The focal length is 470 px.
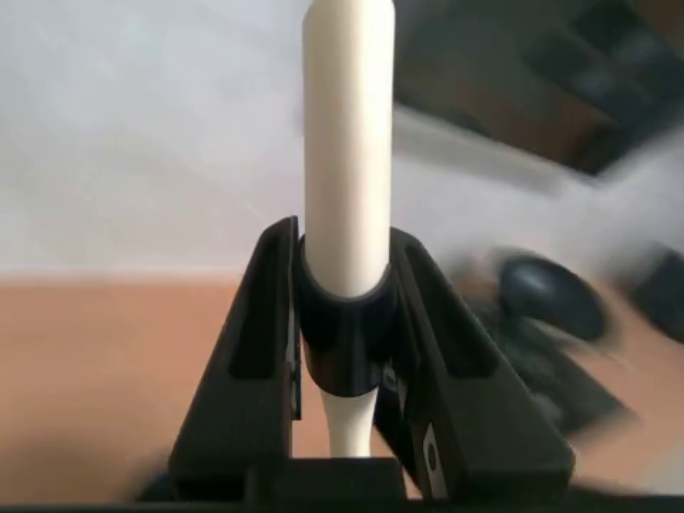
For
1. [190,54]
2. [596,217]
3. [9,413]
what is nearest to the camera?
[9,413]

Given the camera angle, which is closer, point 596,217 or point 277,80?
point 277,80

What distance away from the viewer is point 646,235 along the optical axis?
5.061 feet

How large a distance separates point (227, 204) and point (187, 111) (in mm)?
180

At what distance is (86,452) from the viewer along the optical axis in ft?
1.53

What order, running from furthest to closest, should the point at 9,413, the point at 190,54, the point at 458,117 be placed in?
the point at 458,117 → the point at 190,54 → the point at 9,413

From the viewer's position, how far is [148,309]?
2.289ft

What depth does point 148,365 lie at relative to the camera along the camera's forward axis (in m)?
0.61

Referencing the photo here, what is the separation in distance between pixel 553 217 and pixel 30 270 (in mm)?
1149

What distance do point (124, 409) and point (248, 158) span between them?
40.7cm

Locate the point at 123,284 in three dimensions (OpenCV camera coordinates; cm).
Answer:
(-35.5, 4.5, 72.0)

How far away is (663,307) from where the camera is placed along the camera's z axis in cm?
144.2

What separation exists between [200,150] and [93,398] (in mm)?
367

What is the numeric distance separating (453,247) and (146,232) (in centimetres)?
66.6

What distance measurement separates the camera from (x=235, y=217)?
785mm

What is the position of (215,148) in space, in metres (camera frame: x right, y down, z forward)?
(-0.189, -0.161, 0.679)

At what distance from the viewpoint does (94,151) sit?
0.58 meters

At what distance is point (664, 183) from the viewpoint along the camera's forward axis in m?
1.34

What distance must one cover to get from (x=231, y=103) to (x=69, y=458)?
0.49 meters

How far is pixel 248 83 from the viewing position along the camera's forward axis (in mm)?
644

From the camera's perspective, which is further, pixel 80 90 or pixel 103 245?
pixel 103 245

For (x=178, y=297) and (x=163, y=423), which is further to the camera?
(x=178, y=297)

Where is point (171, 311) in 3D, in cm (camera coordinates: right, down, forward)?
(-27.5, 8.9, 72.3)
